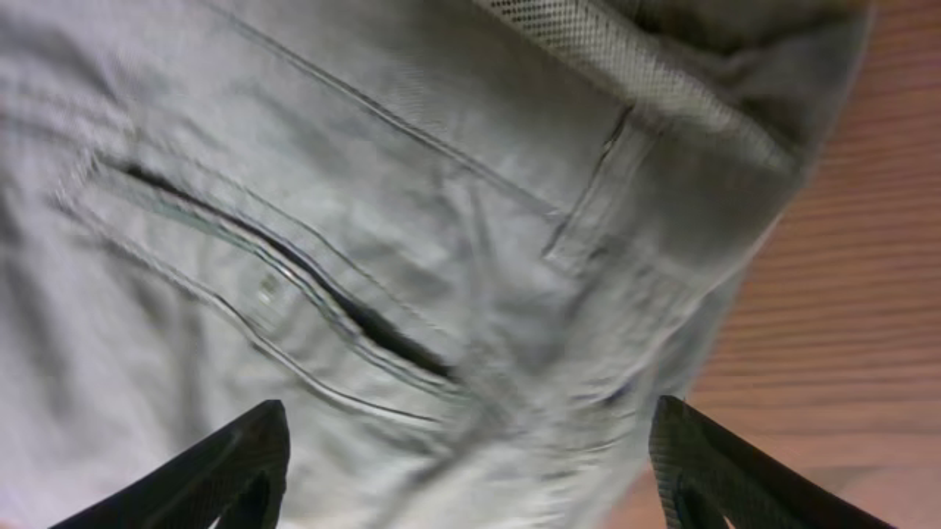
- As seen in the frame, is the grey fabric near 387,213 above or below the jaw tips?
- Above
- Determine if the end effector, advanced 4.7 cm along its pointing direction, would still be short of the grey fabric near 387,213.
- Yes
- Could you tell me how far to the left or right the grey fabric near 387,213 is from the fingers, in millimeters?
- Left: 28 mm
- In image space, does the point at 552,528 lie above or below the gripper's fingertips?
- Below
